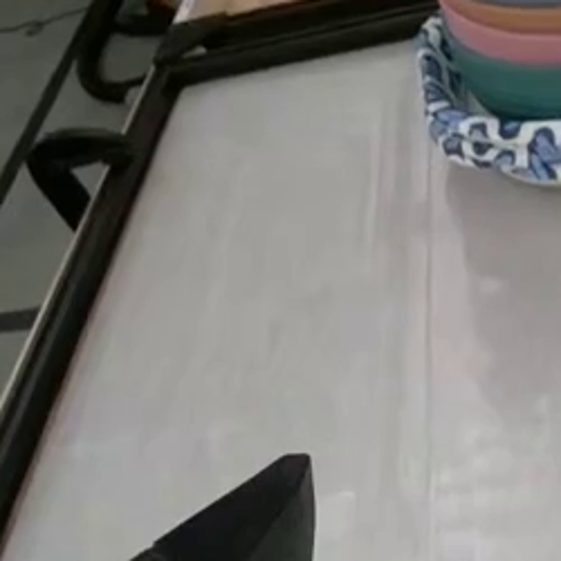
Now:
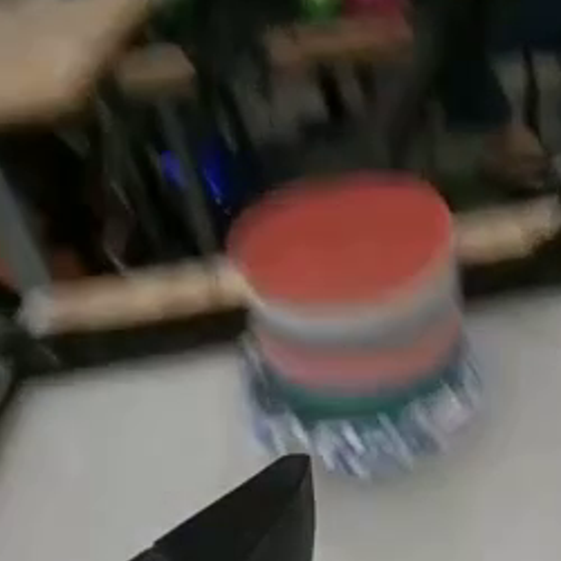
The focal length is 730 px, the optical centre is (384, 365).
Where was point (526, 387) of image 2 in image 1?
out of view
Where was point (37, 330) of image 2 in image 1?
[186, 26]
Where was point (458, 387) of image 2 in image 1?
out of view
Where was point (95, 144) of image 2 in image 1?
out of view
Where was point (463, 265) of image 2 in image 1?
out of view
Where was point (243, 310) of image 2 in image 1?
out of view
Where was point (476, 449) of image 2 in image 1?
out of view
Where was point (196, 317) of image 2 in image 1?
out of view
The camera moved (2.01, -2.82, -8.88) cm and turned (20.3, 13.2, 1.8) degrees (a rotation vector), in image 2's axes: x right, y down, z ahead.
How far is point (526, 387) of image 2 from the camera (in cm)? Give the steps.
In image 1: out of view, so can't triangulate
Depth by eye ≈ 63.4 cm
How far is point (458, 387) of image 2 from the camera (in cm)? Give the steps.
In image 1: out of view, so can't triangulate
Depth by eye ≈ 53.1 cm
